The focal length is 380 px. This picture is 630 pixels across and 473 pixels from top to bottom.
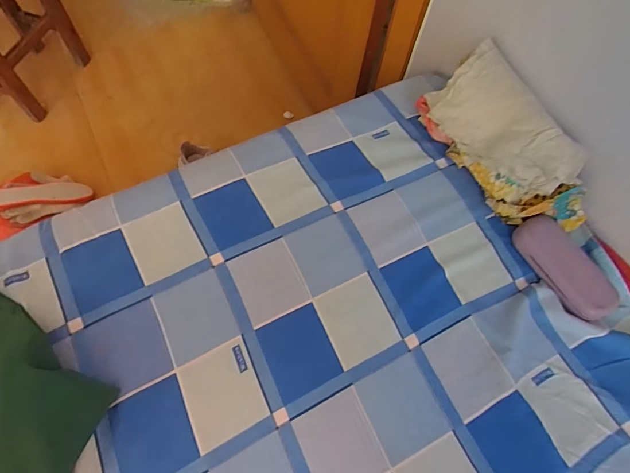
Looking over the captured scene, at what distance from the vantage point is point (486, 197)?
57.9cm

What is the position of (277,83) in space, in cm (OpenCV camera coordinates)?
(-12.3, -50.9, 127.5)

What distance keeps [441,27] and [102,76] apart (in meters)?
1.125

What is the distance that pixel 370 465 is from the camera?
0.452 meters

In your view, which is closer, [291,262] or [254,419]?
[254,419]

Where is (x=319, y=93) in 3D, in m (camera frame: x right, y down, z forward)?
(0.013, -0.430, 1.152)

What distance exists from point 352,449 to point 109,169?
1078mm

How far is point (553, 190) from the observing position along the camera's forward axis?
0.516 metres

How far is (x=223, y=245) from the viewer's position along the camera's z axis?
0.556 m

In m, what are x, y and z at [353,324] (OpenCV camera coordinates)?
(0.052, 0.118, 0.518)

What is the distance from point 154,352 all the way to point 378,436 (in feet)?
0.983

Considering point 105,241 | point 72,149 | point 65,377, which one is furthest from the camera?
point 72,149

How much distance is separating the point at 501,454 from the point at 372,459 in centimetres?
15.1

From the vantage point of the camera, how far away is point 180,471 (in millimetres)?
439

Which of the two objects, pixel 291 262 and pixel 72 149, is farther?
pixel 72 149

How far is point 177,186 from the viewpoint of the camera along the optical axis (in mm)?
592

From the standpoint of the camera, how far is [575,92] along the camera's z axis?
2.350 feet

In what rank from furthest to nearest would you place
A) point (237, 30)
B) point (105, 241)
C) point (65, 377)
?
point (237, 30), point (105, 241), point (65, 377)

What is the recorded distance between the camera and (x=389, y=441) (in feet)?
1.513

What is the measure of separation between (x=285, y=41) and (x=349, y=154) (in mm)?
806

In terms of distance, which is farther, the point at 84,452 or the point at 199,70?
the point at 199,70

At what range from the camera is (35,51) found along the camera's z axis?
1.290 metres

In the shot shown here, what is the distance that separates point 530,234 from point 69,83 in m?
1.505
